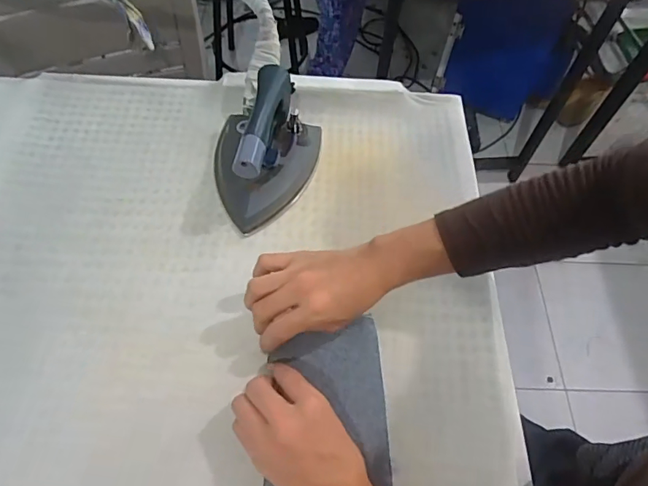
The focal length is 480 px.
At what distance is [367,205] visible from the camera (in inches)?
25.13

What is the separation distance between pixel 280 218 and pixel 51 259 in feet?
0.903

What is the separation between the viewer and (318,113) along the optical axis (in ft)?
2.305

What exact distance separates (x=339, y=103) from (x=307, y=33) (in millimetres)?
1527

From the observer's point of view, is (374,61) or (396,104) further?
(374,61)

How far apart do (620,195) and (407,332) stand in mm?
252

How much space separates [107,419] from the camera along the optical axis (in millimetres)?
480

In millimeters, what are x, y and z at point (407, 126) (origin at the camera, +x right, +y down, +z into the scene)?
(124, -174, 709)

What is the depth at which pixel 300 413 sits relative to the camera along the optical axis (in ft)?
1.347

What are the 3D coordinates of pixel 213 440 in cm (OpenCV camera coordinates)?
(-10.8, 19.4, 46.8)

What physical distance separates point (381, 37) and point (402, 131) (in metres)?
1.657

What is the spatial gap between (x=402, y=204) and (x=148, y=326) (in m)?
0.353

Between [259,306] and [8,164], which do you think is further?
[8,164]

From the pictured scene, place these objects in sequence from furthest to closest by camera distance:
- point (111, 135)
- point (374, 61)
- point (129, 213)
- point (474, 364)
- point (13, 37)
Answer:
point (374, 61), point (13, 37), point (111, 135), point (129, 213), point (474, 364)

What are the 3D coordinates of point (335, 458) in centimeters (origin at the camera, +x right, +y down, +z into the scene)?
(1.0, 18.1, 40.1)

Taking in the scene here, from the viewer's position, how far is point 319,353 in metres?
0.523

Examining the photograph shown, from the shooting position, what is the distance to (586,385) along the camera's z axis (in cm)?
135.9

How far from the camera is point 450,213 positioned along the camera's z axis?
19.57 inches

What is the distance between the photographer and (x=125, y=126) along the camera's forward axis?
0.686m

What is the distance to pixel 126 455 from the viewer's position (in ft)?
1.514

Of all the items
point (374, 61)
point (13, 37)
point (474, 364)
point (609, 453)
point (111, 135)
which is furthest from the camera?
point (374, 61)

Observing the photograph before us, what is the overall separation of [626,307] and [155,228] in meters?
1.376

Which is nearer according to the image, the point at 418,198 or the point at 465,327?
the point at 465,327
